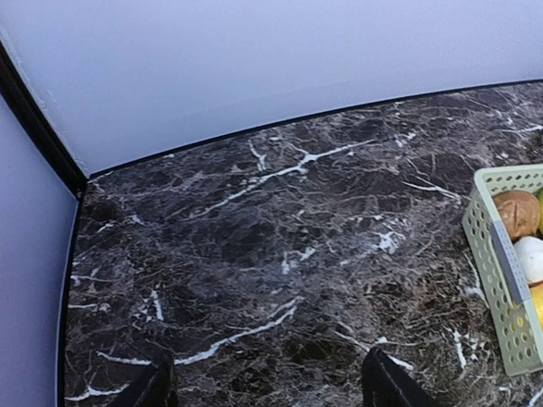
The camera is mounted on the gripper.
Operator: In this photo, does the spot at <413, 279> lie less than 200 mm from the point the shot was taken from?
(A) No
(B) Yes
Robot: A
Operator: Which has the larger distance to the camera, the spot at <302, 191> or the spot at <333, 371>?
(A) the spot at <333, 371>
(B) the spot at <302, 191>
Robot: B
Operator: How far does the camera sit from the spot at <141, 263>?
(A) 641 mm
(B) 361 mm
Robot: B
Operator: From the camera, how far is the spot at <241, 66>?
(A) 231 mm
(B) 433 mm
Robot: B
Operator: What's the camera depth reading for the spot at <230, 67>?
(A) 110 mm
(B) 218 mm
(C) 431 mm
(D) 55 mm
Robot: C
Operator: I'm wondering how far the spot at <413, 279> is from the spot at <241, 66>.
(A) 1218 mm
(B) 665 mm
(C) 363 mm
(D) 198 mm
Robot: C
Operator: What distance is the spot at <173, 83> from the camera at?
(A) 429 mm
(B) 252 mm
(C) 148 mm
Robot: A
